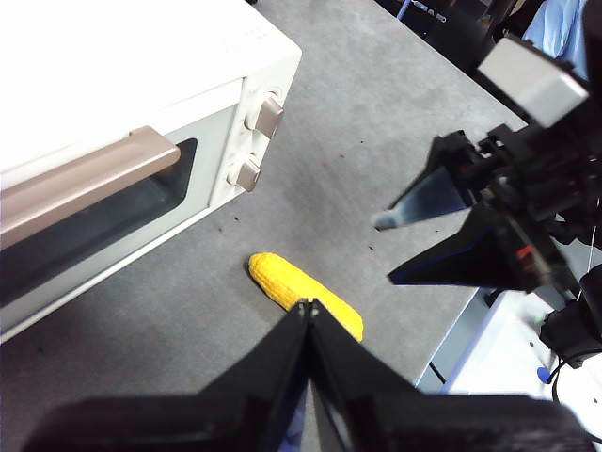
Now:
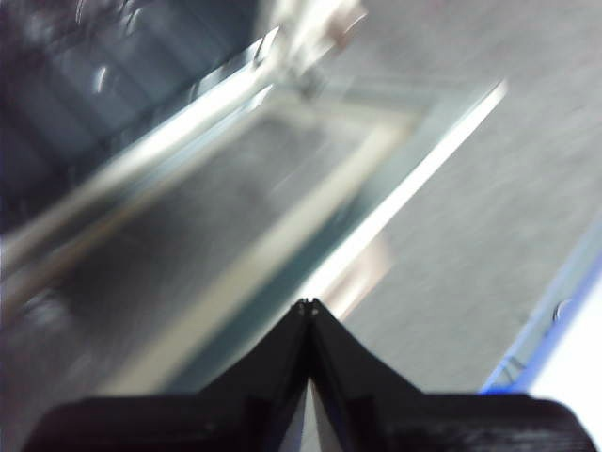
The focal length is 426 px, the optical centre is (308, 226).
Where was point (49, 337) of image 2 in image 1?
[3, 400]
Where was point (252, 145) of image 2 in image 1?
[187, 251]
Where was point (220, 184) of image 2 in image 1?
[159, 279]
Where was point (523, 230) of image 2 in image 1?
[402, 318]
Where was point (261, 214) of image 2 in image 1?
[191, 303]
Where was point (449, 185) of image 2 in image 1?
[342, 282]
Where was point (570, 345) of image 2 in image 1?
hidden
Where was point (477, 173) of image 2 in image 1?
[364, 275]
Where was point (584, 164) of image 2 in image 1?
hidden
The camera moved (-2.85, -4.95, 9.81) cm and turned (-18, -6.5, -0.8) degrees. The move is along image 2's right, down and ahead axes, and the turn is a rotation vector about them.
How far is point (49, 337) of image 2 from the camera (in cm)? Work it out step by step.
Match in image 1: (3, 400)
Lens distortion: small
With the camera's turn undone = (3, 400) rotated by (18, 6.5, 0.8) degrees = (87, 248)
Shift in y = 248 − 337 = -89 px
Pixels from centre = 248 − 226 = 22 px
Depth = (focal length × move down − pixels from centre × move ahead) ÷ shift = (426 × (-4.95) − 22 × 9.81) ÷ (-89) = (-2108.7 − 215.82) ÷ (-89) = -2324.52 ÷ (-89) = 26.1 cm
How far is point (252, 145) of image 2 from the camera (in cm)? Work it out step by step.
Match in image 1: (187, 251)
Lens distortion: small
With the camera's turn undone = (187, 251) rotated by (18, 6.5, 0.8) degrees = (236, 114)
Shift in y = 114 − 145 = -31 px
Pixels from centre = 114 − 226 = -112 px
Depth = (focal length × move down − pixels from centre × move ahead) ÷ shift = (426 × (-4.95) − (-112) × 9.81) ÷ (-31) = (-2108.7 − (-1098.72)) ÷ (-31) = -1009.98 ÷ (-31) = 32.6 cm
